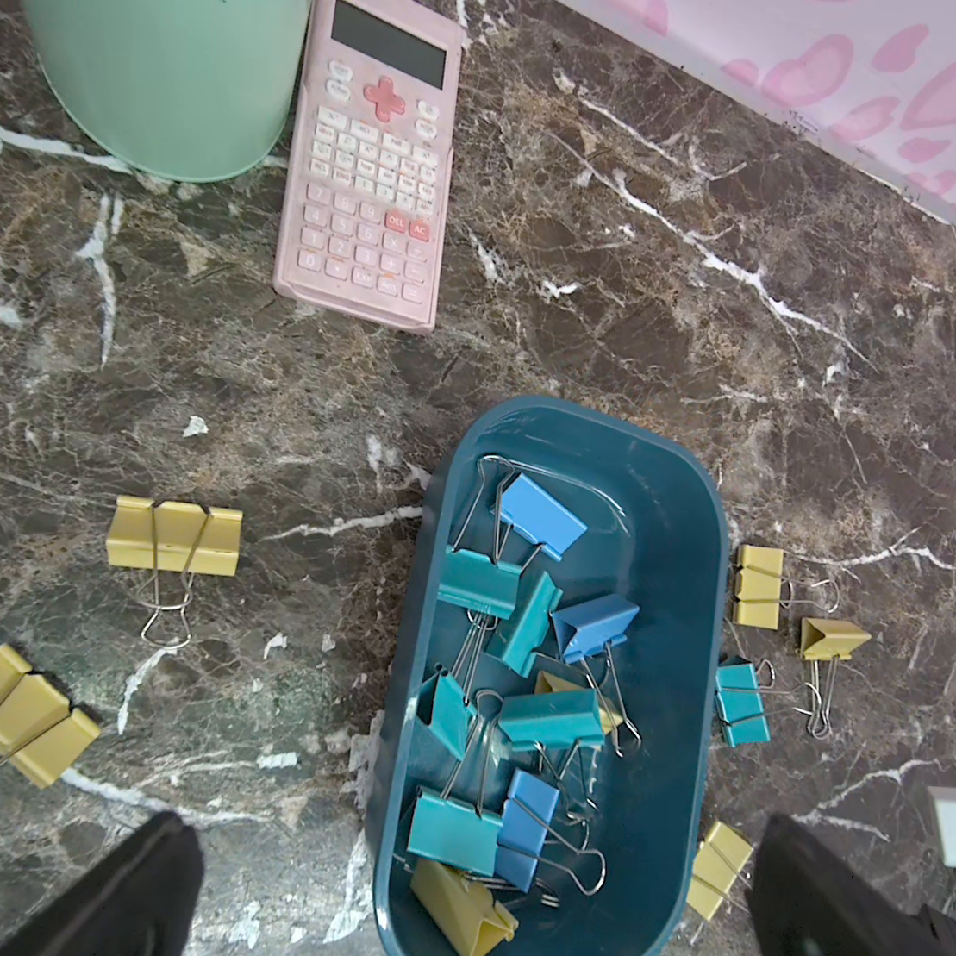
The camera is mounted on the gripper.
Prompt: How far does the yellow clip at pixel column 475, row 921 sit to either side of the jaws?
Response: right: 0.2 centimeters

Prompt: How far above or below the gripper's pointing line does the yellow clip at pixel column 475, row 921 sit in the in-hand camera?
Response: down: 17.3 centimeters

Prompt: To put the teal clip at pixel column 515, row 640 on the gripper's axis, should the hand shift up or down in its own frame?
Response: down

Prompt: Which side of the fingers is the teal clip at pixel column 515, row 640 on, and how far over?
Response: right: 2.4 centimeters

